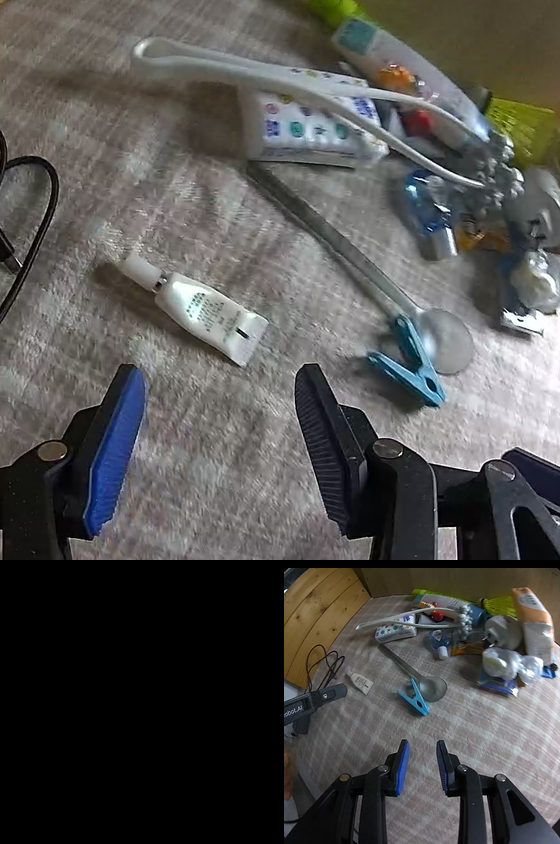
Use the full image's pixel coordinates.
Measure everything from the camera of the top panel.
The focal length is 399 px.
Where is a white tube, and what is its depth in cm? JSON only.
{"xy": [204, 313], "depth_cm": 17.6}
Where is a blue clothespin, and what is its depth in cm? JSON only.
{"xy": [411, 371], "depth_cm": 19.3}
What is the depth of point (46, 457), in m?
0.072
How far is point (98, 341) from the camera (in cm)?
16.7
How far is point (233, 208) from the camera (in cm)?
19.6
